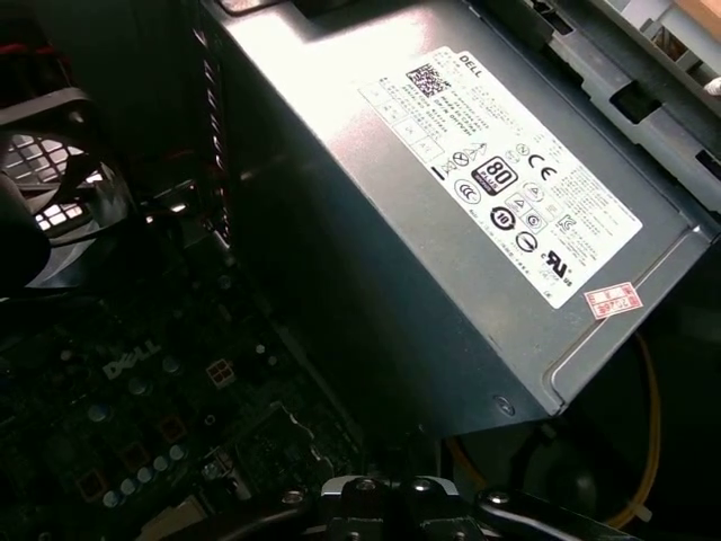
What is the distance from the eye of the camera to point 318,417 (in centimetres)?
22.0

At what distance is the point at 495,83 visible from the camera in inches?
5.20

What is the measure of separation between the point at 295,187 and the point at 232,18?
0.049 m

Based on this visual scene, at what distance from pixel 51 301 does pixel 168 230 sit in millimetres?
59

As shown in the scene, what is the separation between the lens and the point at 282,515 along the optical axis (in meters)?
0.092

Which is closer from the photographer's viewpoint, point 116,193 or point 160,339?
point 116,193

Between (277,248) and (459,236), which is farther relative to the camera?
(277,248)

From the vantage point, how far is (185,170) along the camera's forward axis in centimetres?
19.9

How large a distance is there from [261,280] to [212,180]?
0.196 feet

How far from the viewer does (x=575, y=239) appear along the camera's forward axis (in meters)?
0.115

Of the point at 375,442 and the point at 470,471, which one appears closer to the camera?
the point at 470,471

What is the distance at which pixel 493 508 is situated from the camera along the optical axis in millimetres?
98

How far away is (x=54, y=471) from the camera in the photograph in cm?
18.8

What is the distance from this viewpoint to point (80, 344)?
21.0 cm

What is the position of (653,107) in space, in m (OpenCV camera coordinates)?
(0.087, -0.050, 0.131)

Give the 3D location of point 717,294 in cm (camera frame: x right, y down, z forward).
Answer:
(12.4, 0.6, 15.3)

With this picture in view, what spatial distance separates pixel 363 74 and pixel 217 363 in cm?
15.4

